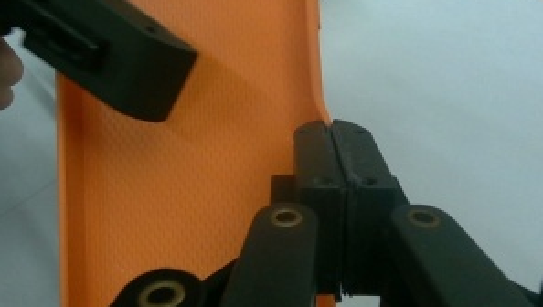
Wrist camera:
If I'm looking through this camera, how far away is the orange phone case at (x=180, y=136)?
13.7cm.
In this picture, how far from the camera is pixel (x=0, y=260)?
26.0cm.
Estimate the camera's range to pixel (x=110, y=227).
13.8cm.
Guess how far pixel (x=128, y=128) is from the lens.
14.2cm.
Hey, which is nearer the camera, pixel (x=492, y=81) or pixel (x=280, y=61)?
Pixel (x=280, y=61).
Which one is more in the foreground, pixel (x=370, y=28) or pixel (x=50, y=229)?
Pixel (x=50, y=229).
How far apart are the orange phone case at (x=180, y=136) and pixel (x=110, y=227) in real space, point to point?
3.9cm.
